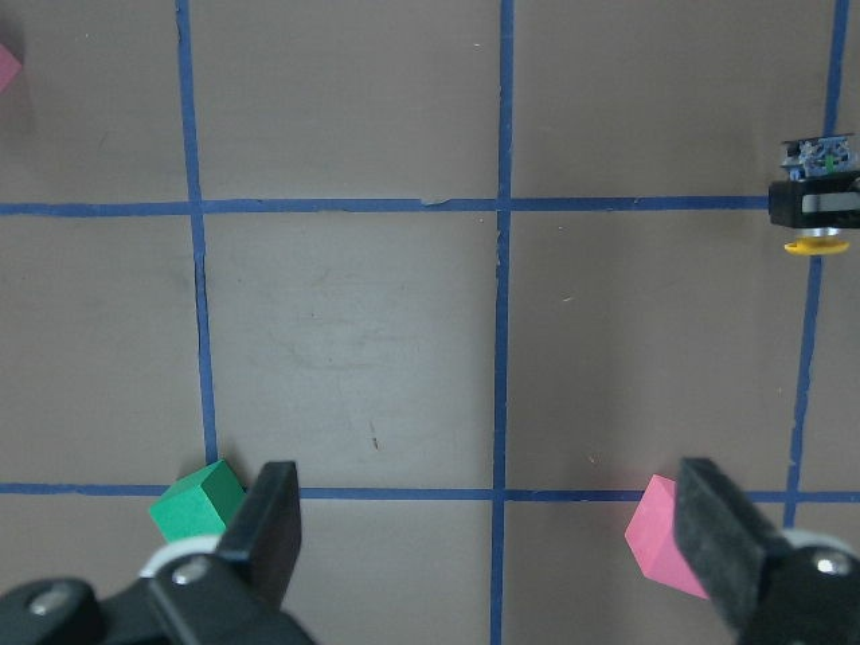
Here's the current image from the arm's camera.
Operator: Per the end effector's camera, does it need to go up or down to point at the green cube at (198, 507)?
Robot: Aiming the end effector at the green cube at (198, 507) requires, in the camera image, a move down.
Operator: What is the projected distance from the fingertips to the green cube at (198, 507) along the approach direction, in cm?
Robot: The gripper's remaining advance to be level with the green cube at (198, 507) is 28.7 cm.
Operator: The green cube at (198, 507), relative to the gripper: left side or right side?
Robot: Relative to my fingers, the green cube at (198, 507) is on my left.
